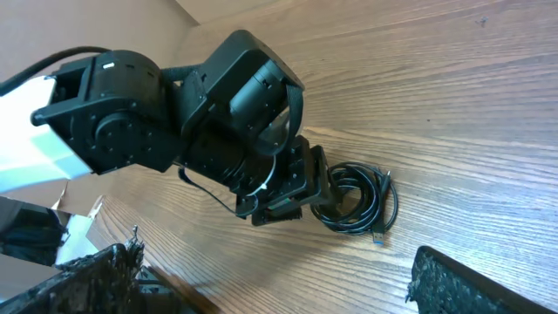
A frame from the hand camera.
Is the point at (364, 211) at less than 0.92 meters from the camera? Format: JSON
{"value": true}
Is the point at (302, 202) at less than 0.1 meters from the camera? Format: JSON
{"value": false}
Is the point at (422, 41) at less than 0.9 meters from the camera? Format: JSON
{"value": true}
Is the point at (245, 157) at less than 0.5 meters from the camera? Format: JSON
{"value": true}
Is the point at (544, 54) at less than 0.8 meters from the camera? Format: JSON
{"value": true}
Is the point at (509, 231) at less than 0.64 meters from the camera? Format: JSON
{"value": true}
